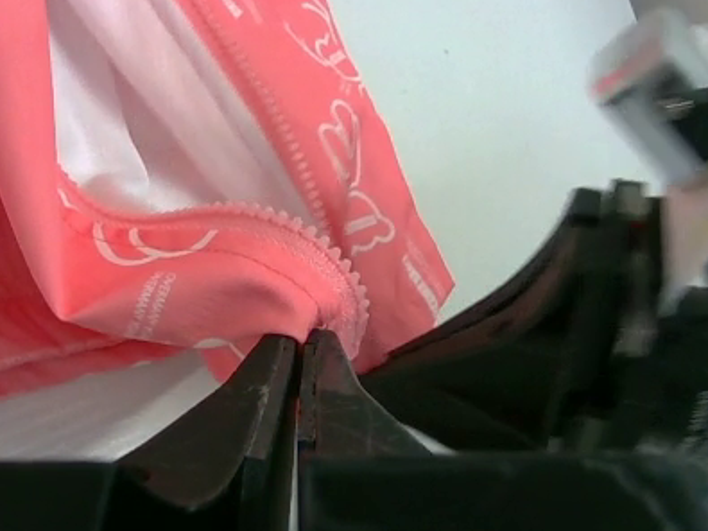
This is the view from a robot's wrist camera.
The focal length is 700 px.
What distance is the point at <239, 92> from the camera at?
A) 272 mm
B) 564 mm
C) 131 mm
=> A)
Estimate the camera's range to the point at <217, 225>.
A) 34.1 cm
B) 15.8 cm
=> B)
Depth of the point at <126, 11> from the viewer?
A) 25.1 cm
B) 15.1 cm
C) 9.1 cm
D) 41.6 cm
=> A)
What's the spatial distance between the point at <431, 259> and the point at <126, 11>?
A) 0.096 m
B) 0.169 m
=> B)
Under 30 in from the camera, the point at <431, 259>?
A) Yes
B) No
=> A)
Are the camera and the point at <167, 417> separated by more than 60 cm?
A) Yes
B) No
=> B)
